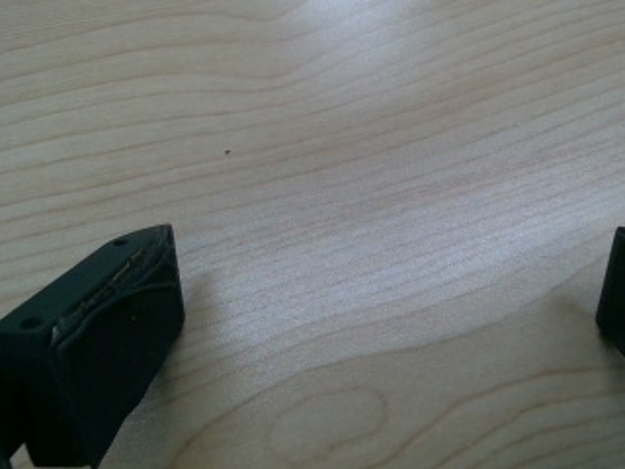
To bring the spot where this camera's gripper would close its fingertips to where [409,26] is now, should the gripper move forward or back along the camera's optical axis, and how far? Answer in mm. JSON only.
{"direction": "forward", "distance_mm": 22}

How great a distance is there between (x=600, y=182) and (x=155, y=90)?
12.7cm

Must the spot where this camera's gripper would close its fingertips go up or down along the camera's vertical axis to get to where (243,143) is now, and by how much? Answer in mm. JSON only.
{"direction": "up", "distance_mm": 27}

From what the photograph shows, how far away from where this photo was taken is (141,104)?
127mm

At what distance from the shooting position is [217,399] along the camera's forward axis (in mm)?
91

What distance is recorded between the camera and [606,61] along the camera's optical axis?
0.121m

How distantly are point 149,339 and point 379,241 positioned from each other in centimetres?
5.5

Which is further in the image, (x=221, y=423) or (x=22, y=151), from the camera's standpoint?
(x=22, y=151)

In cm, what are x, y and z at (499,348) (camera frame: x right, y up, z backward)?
(4.1, -2.5, -9.0)

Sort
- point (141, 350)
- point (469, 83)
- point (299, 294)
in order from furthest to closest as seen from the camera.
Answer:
point (469, 83) > point (299, 294) > point (141, 350)

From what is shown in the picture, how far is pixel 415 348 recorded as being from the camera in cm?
9.2

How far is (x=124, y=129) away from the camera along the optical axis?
0.123m

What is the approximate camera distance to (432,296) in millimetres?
96

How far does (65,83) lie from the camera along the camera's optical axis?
0.434 ft

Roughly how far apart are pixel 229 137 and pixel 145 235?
0.156 ft

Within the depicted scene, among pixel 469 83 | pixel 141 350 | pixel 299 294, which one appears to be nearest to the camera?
pixel 141 350

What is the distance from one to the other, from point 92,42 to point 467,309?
0.138 meters

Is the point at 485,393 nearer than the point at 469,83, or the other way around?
the point at 485,393

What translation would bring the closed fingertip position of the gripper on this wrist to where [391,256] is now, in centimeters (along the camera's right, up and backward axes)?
(0.0, -0.3, 0.9)

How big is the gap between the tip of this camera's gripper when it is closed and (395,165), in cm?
2.1

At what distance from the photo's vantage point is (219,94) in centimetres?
12.6

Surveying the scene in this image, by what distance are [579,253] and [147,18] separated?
5.76 inches

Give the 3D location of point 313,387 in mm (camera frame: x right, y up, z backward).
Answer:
(0, -33, -91)

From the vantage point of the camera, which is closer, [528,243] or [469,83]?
[528,243]

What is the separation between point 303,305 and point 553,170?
0.074 meters

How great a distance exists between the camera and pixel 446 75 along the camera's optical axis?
12.3cm

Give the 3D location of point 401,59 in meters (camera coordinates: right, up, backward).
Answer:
(0.027, 0.053, -0.127)
